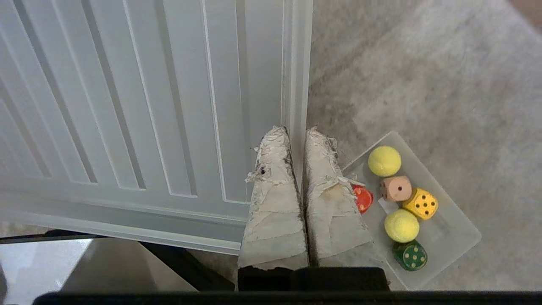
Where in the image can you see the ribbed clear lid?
[127, 106]

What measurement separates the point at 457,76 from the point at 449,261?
0.403m

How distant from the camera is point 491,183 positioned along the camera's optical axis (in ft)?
1.954

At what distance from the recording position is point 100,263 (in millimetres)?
371

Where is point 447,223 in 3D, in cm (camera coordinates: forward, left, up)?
(56.3, -36.3, -14.3)

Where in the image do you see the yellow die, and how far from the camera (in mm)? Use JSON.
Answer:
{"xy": [421, 203], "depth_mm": 545}

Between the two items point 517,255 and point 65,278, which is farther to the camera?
point 517,255

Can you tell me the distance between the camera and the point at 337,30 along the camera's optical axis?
2.112 ft

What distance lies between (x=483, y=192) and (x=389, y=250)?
0.804 ft

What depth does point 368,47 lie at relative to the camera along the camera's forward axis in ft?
2.086

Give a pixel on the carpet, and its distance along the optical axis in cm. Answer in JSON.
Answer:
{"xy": [423, 76], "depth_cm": 62.3}

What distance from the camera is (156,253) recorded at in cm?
37.1

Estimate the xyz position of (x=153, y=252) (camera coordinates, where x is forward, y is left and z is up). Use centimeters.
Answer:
(37.0, 16.2, -13.4)

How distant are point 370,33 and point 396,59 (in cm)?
8.6

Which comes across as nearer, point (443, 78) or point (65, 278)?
point (65, 278)

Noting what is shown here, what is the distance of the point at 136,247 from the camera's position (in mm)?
371

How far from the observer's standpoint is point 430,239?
1.922 feet

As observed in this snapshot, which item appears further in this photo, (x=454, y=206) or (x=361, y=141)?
(x=361, y=141)

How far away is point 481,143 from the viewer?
60.4 centimetres

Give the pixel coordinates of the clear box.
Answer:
[457,237]

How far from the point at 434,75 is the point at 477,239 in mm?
358
